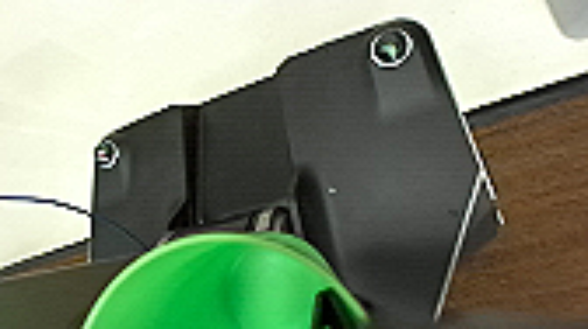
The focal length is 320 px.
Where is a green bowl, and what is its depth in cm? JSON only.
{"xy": [222, 285], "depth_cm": 16.9}
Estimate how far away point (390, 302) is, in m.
0.363
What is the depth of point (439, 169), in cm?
38.2
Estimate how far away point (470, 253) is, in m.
0.373
